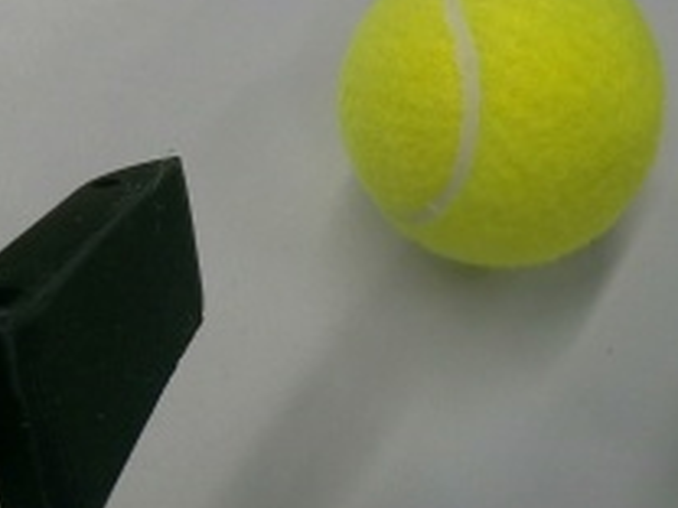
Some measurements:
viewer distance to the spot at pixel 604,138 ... 119 mm
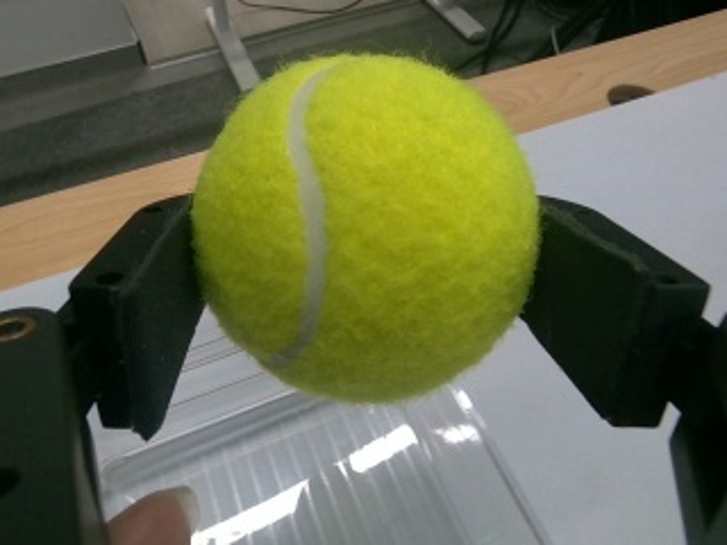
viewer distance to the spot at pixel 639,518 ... 232 mm
